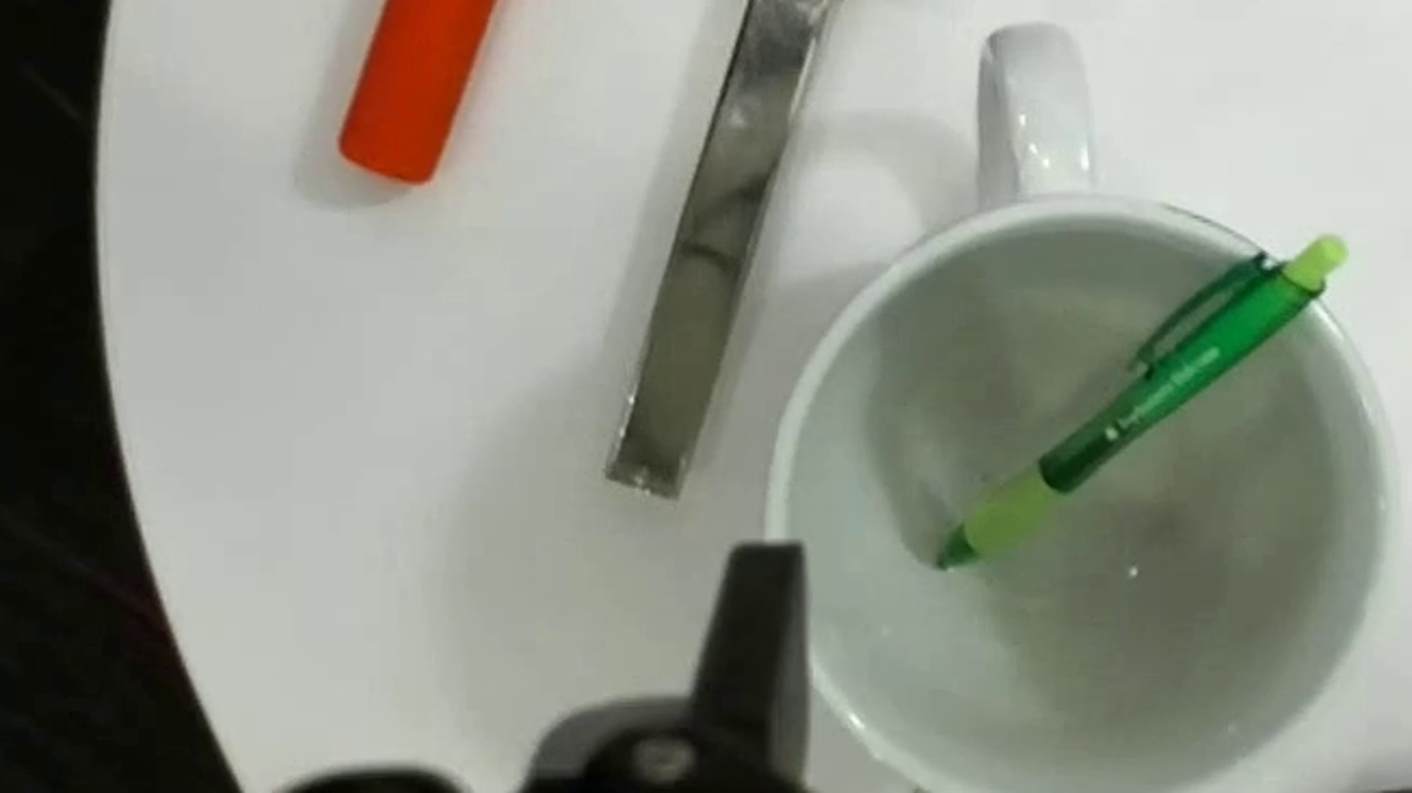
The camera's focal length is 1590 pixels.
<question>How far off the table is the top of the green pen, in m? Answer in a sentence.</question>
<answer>Its top is 0.087 meters up.</answer>
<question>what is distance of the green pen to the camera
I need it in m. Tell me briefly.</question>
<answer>Looks like 0.300 meters.</answer>
